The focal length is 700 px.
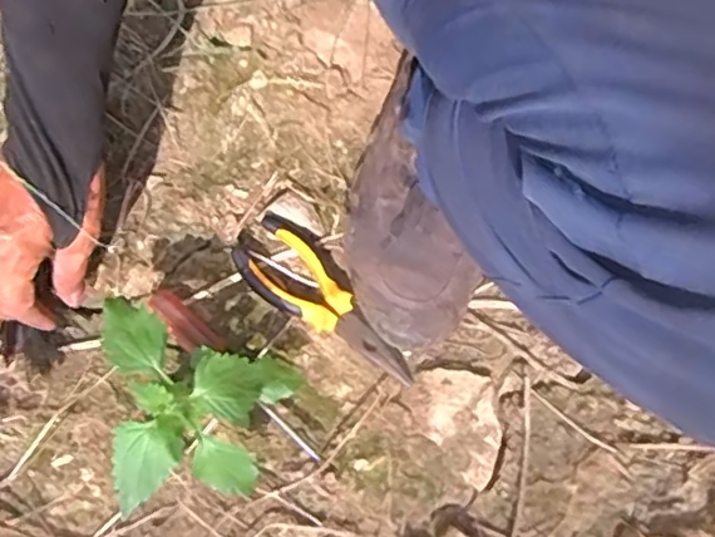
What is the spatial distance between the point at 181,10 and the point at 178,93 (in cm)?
8.0

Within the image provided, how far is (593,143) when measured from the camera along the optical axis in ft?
0.59

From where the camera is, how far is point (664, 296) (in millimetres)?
161

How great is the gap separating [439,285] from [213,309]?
171 millimetres

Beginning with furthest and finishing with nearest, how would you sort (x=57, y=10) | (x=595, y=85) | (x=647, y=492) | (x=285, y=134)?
(x=285, y=134), (x=647, y=492), (x=57, y=10), (x=595, y=85)

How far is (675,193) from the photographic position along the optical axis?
0.515ft

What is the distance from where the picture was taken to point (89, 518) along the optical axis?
49.6cm

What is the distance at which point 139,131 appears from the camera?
577 mm

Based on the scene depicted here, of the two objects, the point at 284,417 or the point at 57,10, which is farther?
the point at 284,417

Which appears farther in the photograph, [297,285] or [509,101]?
[297,285]

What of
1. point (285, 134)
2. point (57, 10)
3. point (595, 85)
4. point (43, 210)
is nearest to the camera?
point (595, 85)

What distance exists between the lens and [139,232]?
53.7cm

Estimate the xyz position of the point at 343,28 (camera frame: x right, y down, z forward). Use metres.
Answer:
(-0.012, -0.204, 0.599)

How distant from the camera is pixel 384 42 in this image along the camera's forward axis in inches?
23.37

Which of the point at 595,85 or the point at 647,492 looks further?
the point at 647,492

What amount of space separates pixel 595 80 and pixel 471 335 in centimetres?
36.0

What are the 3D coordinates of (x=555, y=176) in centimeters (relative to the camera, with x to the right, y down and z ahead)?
(5.3, -2.5, 18.7)

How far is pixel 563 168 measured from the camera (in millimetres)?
186

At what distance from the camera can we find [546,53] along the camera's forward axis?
0.644 feet

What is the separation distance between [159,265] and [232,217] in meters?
0.07

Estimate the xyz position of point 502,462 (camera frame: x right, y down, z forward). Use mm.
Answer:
(103, 137, 498)

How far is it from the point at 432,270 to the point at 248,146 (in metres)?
0.19

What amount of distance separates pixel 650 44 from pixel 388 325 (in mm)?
352
